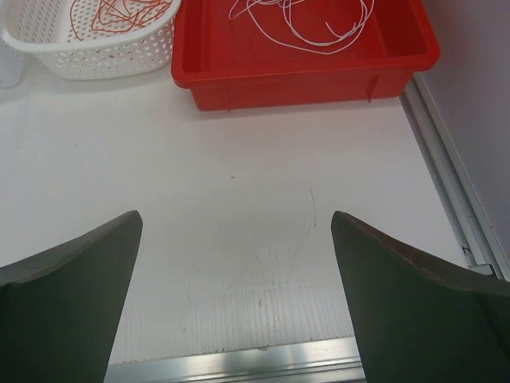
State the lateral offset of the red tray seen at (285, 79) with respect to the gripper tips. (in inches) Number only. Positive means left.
-2.2
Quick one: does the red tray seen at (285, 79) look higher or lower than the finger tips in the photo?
higher
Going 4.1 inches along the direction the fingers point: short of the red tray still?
yep
